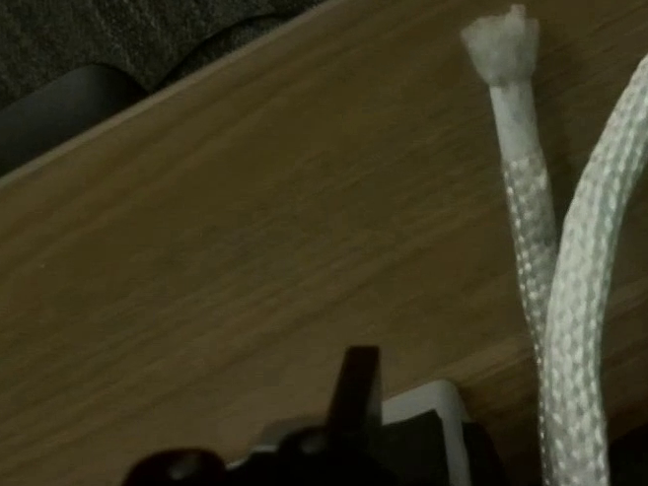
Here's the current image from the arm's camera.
* **the spot at (83, 396) depth (from camera) (centimetres):** 25.5
* **the spot at (83, 396)–the spot at (473, 265) distance (centimetres):** 13.7
* **camera depth of the spot at (384, 266) (centimetres):** 23.0
* **distance between the spot at (454, 136) and the spot at (400, 314) (centimetres):** 6.1
